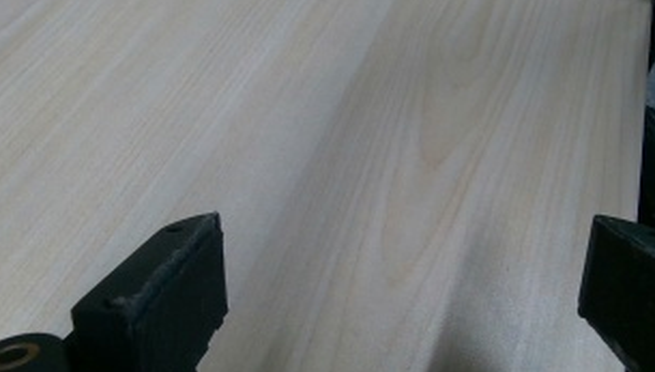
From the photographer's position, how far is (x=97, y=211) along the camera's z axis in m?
0.14

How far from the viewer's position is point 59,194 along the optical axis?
5.55 inches

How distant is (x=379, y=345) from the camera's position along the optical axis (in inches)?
4.74

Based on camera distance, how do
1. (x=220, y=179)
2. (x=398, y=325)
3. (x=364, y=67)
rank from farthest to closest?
1. (x=364, y=67)
2. (x=220, y=179)
3. (x=398, y=325)

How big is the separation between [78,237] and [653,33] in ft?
0.78

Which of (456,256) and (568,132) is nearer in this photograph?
(456,256)

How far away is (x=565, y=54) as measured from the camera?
0.596ft

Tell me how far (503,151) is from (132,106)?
0.410 ft

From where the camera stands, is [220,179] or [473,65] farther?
[473,65]

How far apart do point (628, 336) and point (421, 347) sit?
0.180 feet

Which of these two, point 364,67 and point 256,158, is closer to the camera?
point 256,158

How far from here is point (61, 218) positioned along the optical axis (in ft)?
0.45

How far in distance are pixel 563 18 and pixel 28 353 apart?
0.21 m

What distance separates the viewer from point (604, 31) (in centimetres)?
19.0

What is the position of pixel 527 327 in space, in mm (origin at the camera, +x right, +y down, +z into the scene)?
(56, 39, 124)

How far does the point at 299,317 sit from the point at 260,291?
13 mm

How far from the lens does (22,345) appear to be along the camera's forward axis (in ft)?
0.21

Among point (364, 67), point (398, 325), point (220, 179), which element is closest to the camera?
point (398, 325)

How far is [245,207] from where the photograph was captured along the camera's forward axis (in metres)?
0.14

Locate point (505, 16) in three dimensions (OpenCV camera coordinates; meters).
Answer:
(0.074, -0.071, 0.192)

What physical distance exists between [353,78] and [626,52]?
0.378 feet

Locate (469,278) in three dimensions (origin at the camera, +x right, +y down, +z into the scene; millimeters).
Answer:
(41, 27, 131)

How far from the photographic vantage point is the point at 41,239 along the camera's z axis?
133 mm
